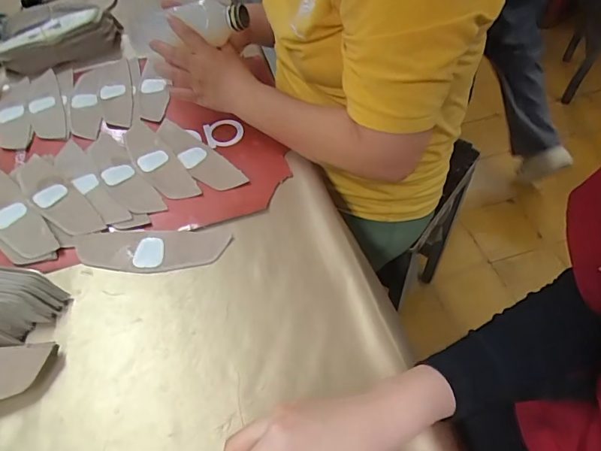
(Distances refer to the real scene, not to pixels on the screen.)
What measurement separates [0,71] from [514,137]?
4.094 feet

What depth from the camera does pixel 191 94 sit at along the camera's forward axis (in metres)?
0.578

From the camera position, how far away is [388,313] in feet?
1.485

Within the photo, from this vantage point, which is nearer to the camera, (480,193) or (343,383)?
(343,383)

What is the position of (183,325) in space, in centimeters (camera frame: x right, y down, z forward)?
(-11.8, 10.2, 44.6)

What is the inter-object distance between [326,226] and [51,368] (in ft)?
1.036

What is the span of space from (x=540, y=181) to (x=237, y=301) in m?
1.344

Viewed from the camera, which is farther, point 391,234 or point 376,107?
point 391,234

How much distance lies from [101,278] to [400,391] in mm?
335

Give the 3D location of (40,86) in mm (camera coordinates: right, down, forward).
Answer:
(-413, -220, 699)

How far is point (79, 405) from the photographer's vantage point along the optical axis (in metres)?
0.403

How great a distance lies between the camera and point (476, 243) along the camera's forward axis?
1.353 m

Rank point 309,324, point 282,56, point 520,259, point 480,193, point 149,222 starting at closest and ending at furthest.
point 309,324, point 149,222, point 282,56, point 520,259, point 480,193

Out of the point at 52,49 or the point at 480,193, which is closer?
the point at 52,49

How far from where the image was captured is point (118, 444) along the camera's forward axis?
0.383 meters

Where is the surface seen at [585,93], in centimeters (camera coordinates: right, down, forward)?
(113.2, -52.3, 174.5)

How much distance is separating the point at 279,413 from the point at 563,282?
0.296 meters

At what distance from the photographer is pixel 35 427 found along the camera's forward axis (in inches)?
15.32

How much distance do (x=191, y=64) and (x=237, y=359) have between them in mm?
373

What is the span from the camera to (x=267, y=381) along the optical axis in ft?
1.348

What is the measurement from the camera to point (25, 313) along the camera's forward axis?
43.5 cm

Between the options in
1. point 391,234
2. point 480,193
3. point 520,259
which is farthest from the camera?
point 480,193

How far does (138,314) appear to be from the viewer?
457 mm
